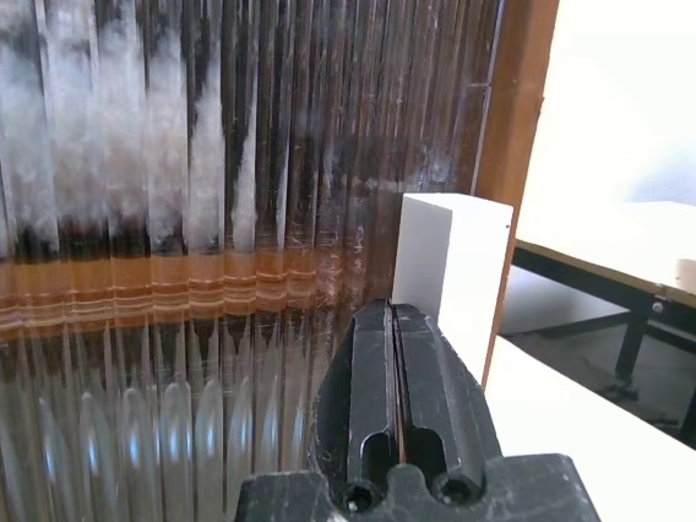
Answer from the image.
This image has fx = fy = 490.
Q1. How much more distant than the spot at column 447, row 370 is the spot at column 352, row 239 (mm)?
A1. 42

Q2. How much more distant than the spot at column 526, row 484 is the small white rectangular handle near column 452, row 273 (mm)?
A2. 55

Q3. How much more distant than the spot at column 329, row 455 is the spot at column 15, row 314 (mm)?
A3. 43

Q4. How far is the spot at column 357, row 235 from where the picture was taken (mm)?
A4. 132

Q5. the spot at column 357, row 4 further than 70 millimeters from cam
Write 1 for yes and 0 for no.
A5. 1

